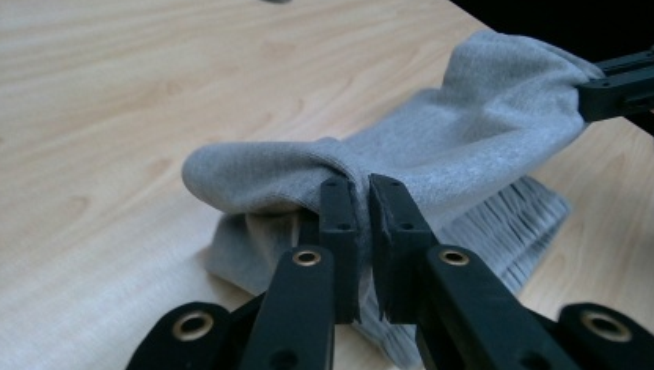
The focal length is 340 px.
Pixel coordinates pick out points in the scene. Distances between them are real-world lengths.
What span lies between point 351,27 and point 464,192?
0.302m

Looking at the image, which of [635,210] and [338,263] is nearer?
[338,263]

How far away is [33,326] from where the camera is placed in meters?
0.152

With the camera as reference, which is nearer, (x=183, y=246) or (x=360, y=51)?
(x=183, y=246)

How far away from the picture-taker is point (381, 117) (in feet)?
0.980

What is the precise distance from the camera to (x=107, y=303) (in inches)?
6.47

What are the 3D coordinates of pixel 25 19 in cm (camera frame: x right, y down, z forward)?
(-23.1, -12.7, 25.9)

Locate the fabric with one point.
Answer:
(401, 153)

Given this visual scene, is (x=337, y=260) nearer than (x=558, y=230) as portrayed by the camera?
Yes

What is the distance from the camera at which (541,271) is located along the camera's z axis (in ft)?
0.799

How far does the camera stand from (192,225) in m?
0.198

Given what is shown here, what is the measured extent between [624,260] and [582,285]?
62 millimetres

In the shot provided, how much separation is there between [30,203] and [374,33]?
34.3cm

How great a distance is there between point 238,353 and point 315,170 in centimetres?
6.2

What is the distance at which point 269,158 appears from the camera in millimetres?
117

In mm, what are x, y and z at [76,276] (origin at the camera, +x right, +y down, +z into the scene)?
(-124, 45, 167)

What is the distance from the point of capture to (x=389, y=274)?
3.14 inches

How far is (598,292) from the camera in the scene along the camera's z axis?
0.807 feet
